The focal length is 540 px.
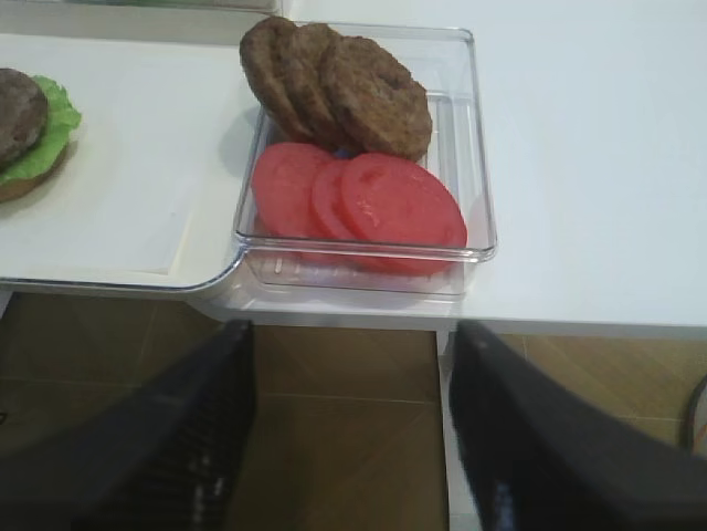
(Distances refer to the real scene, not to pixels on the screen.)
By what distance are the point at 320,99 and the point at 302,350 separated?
937 mm

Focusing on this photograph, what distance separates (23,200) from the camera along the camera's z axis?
334mm

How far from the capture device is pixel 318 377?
115.8cm

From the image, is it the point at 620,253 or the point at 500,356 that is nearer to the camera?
the point at 500,356

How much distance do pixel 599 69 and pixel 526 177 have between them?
144mm

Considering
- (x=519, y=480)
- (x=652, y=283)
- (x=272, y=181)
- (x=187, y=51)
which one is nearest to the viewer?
(x=519, y=480)

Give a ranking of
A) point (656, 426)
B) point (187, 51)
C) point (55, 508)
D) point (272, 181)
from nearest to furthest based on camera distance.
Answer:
point (55, 508) → point (272, 181) → point (187, 51) → point (656, 426)

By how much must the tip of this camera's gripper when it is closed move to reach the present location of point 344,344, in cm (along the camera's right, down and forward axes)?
(-2.7, 18.8, 108.1)

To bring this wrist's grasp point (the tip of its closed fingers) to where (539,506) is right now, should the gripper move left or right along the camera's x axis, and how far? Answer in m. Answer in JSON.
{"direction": "right", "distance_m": 0.024}

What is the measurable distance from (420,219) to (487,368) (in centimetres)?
21.8

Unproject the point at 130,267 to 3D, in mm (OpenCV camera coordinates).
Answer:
(-129, 10, 310)

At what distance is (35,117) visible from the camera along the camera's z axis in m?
0.328

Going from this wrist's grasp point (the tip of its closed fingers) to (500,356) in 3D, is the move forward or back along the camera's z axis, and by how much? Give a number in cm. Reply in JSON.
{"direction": "back", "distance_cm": 2.4}

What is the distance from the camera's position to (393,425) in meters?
1.099

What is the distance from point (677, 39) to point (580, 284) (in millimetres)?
286

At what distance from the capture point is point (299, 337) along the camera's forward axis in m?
1.212

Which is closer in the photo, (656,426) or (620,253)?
(620,253)

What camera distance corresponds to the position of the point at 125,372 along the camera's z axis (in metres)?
1.140

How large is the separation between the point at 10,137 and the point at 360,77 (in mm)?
206

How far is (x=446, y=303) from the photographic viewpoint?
0.306 m

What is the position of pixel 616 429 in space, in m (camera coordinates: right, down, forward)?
(0.035, 0.025, 0.074)

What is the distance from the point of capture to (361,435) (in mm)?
1089

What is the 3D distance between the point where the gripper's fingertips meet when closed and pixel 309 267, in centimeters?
17.4

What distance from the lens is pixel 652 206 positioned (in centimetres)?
35.4

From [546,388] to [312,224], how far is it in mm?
215

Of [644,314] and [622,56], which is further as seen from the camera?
[622,56]

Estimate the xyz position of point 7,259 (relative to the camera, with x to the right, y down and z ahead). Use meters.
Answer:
(-0.198, 0.006, 0.308)
